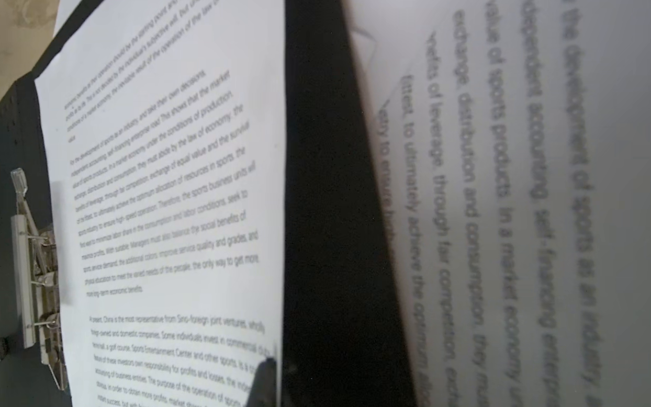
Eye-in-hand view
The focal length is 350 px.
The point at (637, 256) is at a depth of 7.3 cm.
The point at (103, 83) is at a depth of 16.0 cm.
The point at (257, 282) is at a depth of 11.3 cm.
